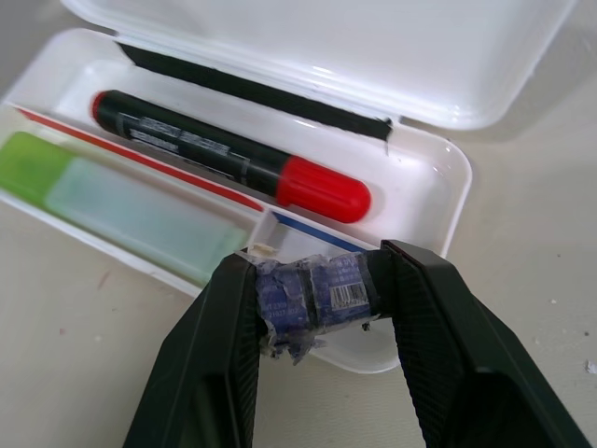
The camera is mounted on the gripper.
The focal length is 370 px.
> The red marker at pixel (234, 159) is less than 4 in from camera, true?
no
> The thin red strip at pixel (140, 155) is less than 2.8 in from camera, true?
no
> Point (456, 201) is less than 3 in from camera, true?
no
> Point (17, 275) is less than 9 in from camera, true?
yes
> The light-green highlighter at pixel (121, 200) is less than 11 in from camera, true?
yes
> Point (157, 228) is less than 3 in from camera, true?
no
